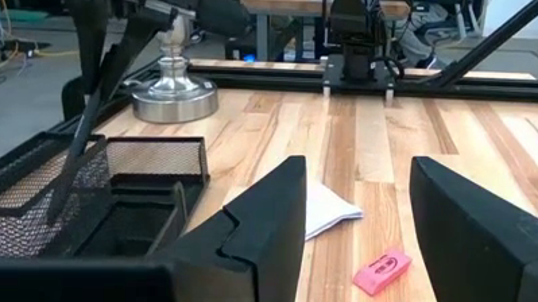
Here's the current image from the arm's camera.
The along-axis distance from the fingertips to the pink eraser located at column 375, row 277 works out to 17 centimeters.
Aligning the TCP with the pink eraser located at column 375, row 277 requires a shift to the right.
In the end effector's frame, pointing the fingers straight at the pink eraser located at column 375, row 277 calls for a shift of 3 centimeters to the right and 19 centimeters down.
